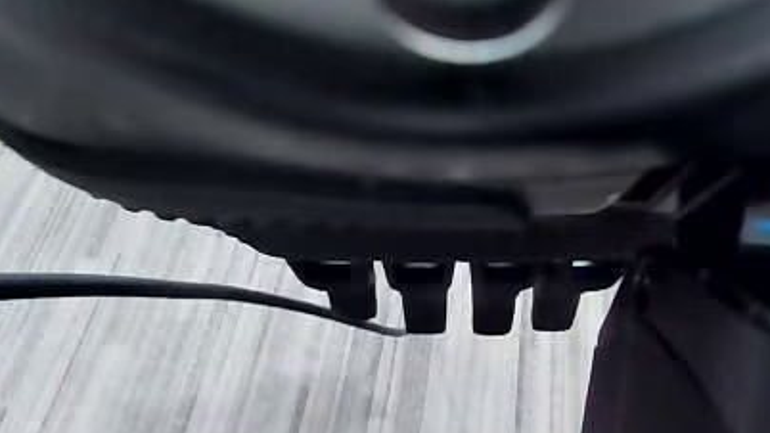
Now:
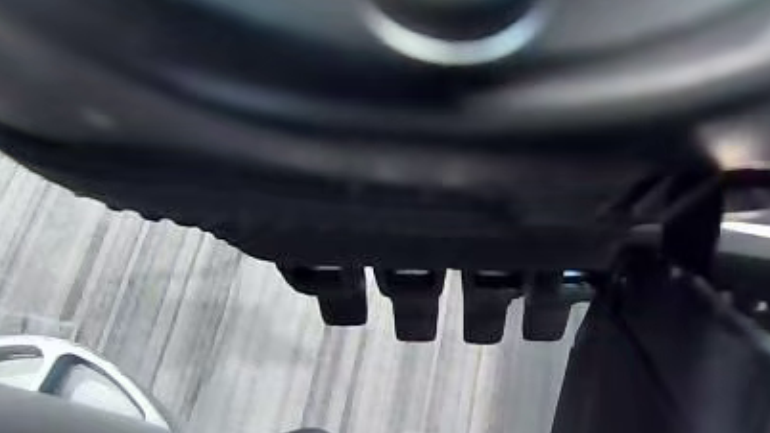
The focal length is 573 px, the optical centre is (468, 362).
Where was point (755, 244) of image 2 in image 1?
moved
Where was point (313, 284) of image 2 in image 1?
on the gripper
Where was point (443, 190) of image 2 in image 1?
on the gripper
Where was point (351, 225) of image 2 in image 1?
on the gripper
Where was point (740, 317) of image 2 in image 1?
on the gripper
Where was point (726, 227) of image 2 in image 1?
moved
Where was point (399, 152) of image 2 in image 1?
on the gripper
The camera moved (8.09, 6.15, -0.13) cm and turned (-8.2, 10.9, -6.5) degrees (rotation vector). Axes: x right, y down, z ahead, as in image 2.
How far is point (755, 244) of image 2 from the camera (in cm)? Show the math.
Same point in image 1: it moved, so can't triangulate
Estimated depth ≈ 5.2 cm
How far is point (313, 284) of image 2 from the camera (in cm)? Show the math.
Same point in image 1: it moves with the camera, so can't triangulate
Estimated depth ≈ 10.9 cm
